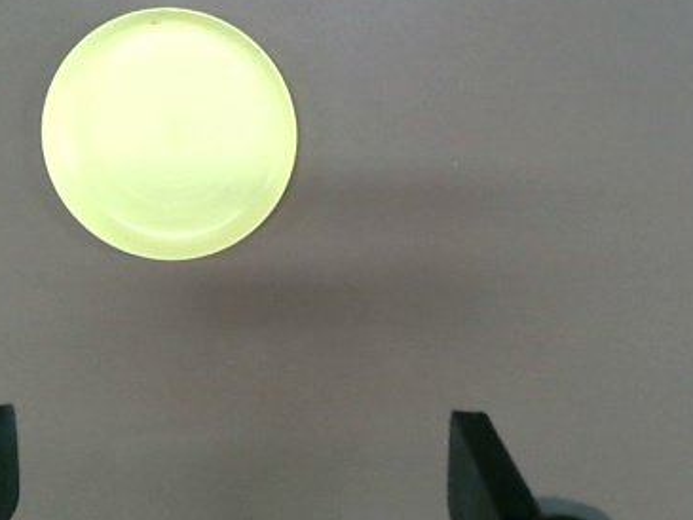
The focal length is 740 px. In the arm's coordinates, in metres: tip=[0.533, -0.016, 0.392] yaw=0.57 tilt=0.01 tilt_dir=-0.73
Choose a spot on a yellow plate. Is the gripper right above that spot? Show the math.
Yellow plate: pixel (166, 112)
Spot straight below the gripper: (266, 170)
Error right in the picture: about -0.074 m
Error up in the picture: about 0.044 m
Picture right, in the arm's axes = (cos(yaw), sin(yaw)) = (cos(0.57), sin(0.57)) = (0.842, 0.540)
Picture up, in the arm's axes = (-sin(yaw), cos(yaw)) = (-0.540, 0.842)
Move = error right * picture right + error up * picture up = -0.074 * (0.842, 0.540) + 0.044 * (-0.540, 0.842) = (-0.086, -0.003) m
New position = tip + move = (0.533, -0.016) + (-0.086, -0.003) = (0.447, -0.019) m
Length of the move = sqrt((-0.086)^2 + (-0.003)^2) = 0.086 m
Lined up (within 0.02 m)? 0.086 >= 0.02, so no
